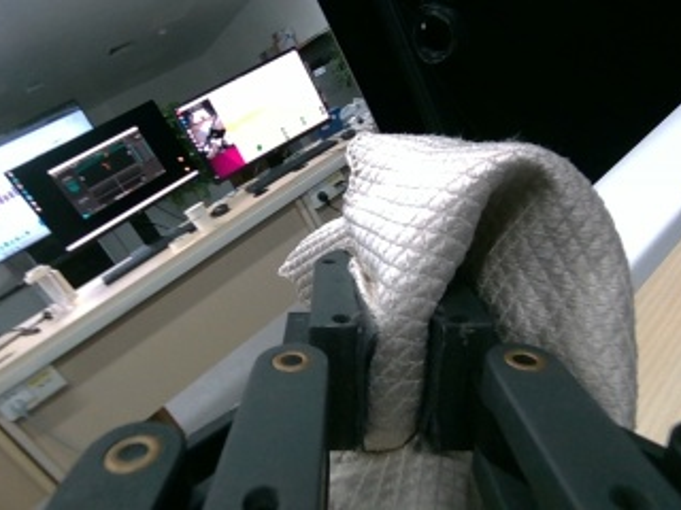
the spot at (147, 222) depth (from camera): 200.0 cm
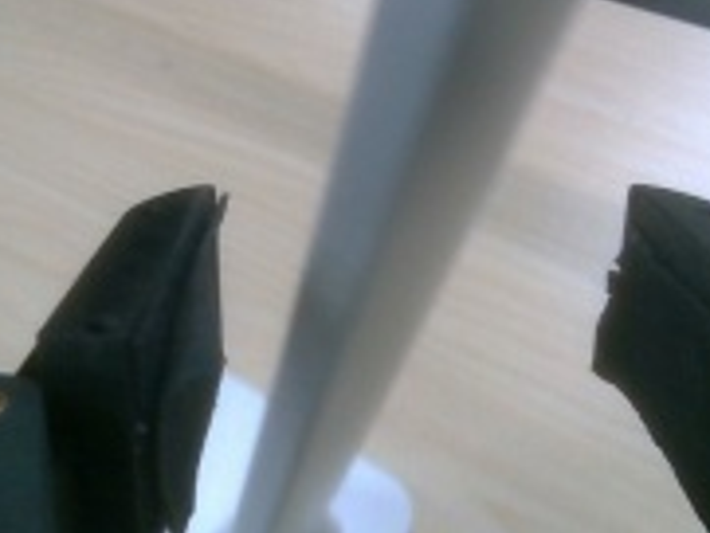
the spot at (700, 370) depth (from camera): 8.2 cm
